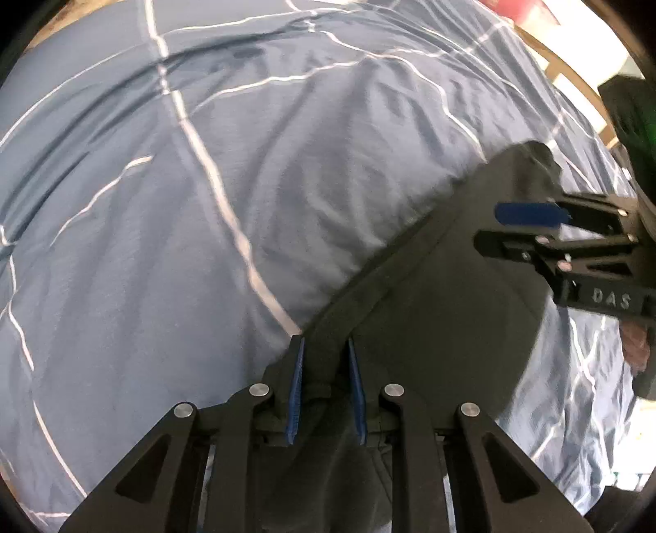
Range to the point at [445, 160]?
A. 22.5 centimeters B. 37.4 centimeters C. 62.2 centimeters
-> A. 22.5 centimeters
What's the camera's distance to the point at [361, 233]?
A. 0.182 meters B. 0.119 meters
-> A. 0.182 meters
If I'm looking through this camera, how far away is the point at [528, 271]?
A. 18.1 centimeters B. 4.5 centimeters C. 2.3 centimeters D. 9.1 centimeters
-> A. 18.1 centimeters
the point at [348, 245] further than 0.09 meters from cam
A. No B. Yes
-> B. Yes
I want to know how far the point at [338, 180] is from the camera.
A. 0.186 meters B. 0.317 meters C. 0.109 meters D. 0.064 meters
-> A. 0.186 meters
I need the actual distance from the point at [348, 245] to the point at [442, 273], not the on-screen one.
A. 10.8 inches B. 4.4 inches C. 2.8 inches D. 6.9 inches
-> C. 2.8 inches
